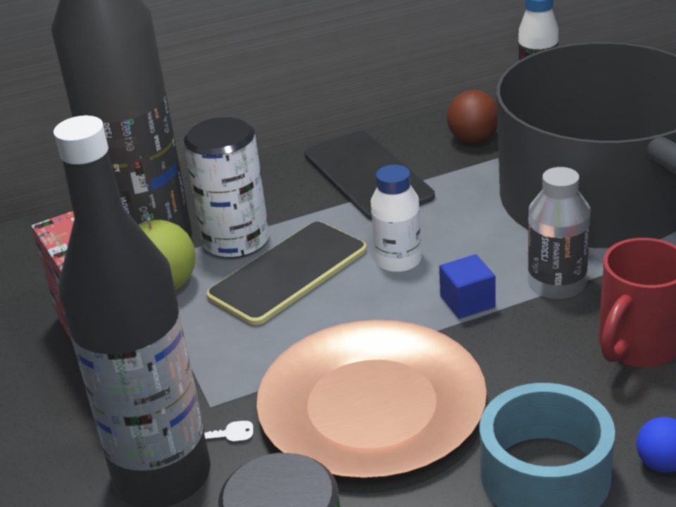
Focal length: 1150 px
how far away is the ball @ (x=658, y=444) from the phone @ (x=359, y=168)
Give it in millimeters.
492
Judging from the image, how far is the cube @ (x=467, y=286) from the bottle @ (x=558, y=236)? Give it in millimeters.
87
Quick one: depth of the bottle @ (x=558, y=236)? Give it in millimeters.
976
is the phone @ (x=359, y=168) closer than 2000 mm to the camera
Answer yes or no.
Yes
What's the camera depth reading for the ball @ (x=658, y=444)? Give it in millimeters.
819
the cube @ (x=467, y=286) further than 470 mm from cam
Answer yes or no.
Yes
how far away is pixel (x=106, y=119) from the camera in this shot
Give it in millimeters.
1020
